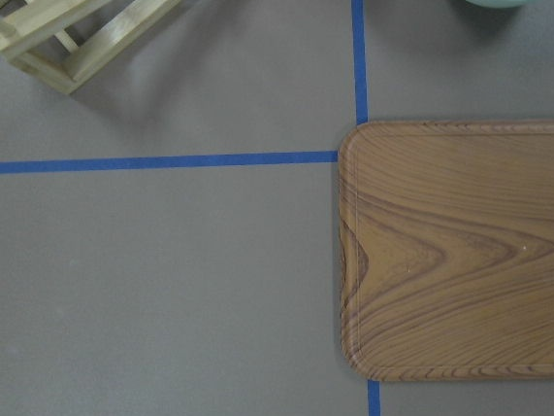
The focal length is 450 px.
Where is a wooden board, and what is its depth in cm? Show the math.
Pixel: (481, 227)
Edge pixels: (479, 122), (482, 378)
Span in the image = √((482 − 479)² + (378 − 122)²) = 256 px
True span ≈ 21.2 cm
Distance = focal length × true span / span in the image = 450 × 21.2 / 256 = 37.3 cm
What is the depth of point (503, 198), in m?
0.379
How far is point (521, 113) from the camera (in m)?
0.394
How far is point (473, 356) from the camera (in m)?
0.371
